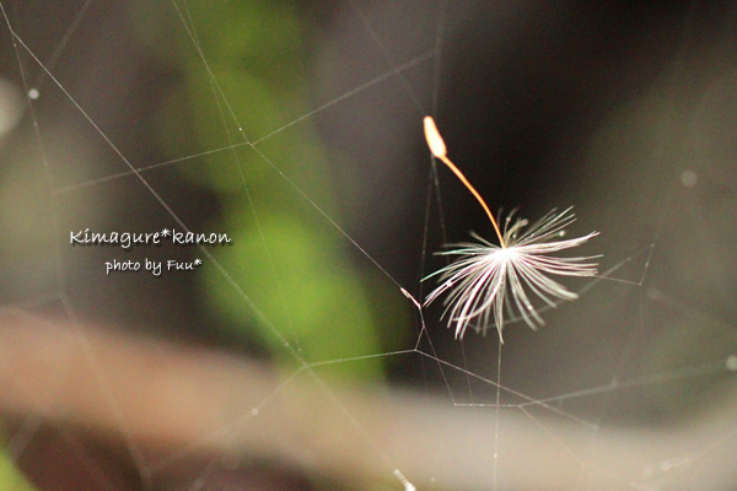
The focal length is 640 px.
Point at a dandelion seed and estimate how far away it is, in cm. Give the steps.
Pixel: (505, 264)
Edge pixels: (424, 122), (542, 323)
Apparent size = sqrt((542 - 424)^2 + (323 - 122)^2) = 233 px
Real size: about 1.4 cm
Depth = focal length * real size / apparent size = 640 * 1.4 / 233 = 3.8 cm
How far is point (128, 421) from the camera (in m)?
0.044
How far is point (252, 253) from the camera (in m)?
0.041
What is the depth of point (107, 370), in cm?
4.4
